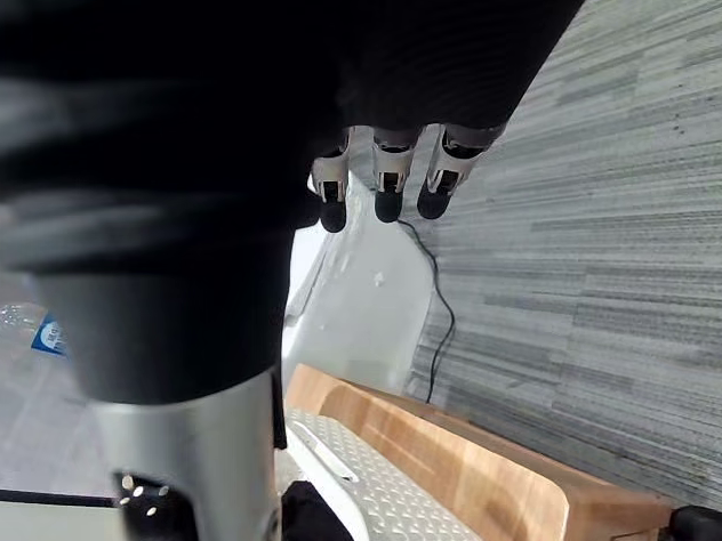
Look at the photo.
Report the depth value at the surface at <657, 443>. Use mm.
Roughly 559 millimetres.

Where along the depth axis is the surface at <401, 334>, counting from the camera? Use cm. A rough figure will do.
Close to 94 centimetres.

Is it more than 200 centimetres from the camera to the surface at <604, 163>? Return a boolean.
False

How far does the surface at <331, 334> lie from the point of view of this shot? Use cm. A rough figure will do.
Maybe 79 centimetres.

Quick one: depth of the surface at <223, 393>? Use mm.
That's 64 millimetres.

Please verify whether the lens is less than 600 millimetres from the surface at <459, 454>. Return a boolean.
True

